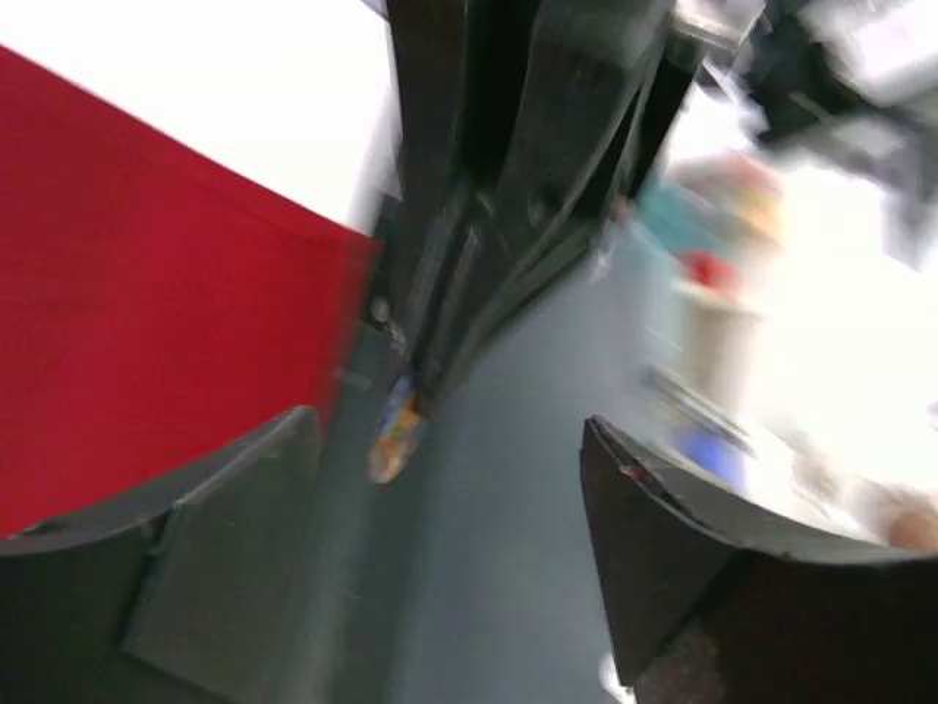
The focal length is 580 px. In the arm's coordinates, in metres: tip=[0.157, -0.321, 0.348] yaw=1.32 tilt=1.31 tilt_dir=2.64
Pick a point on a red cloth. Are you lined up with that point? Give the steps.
Red cloth: pixel (181, 301)
Where the gripper would land if lowered straight down: (128, 498)
Offset right in the image ≈ 0.009 m
Offset up in the image ≈ 0.147 m
Image right, in the arm's axes = (cos(yaw), sin(yaw)) = (cos(1.32), sin(1.32)) = (0.248, 0.969)
Image up, in the arm's axes = (-sin(yaw), cos(yaw)) = (-0.969, 0.248)
Move = offset right × image right + offset up × image up = 0.009 × (0.248, 0.969) + 0.147 × (-0.969, 0.248) = (-0.140, 0.045) m
Goal = tip + move = (0.157, -0.321) + (-0.140, 0.045) = (0.017, -0.276) m
Length of the move = √((-0.140)² + 0.045²) = 0.147 m
Lined up (within 0.02 m)? 0.147 ≥ 0.02, so no
